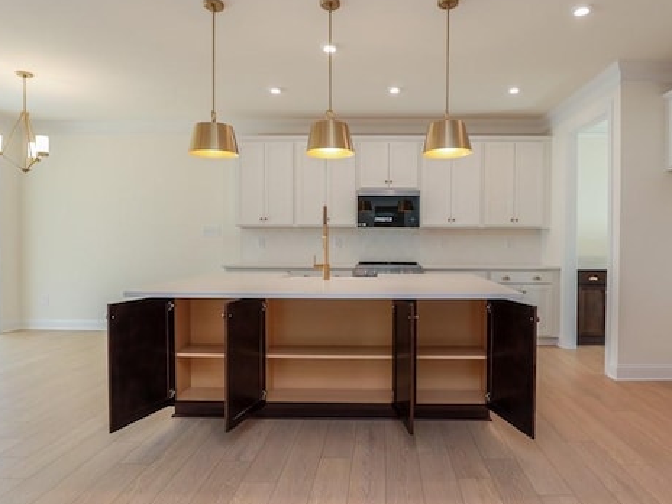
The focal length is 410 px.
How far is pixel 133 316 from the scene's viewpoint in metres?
2.49

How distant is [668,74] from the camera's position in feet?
10.3

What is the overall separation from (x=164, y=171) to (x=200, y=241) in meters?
0.98

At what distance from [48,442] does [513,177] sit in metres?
4.72

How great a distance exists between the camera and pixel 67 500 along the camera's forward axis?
2027 mm

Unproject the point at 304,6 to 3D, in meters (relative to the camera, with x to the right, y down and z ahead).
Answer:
(-0.18, -1.52, 2.55)

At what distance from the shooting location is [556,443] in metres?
2.32

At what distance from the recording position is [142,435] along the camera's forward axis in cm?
265

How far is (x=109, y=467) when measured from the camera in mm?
2304

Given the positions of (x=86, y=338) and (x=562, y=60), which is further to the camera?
(x=86, y=338)

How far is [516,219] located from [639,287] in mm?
1659

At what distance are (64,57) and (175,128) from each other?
6.09ft

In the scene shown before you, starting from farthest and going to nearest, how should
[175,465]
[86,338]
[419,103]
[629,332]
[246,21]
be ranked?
[86,338]
[419,103]
[629,332]
[246,21]
[175,465]

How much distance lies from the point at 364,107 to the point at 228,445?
355 cm

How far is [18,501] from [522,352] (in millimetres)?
2520

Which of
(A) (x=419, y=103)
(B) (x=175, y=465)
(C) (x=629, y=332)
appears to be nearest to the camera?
(B) (x=175, y=465)

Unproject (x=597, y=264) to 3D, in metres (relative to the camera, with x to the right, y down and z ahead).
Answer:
(3.15, 0.15, 4.70)

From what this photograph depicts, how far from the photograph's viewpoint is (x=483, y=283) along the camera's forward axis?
267 cm

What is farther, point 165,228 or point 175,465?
point 165,228

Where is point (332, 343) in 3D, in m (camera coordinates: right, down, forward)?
(-0.01, 0.62, 2.85)

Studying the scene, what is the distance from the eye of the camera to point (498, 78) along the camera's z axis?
357cm

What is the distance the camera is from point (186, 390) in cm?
288

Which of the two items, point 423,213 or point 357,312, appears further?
point 423,213
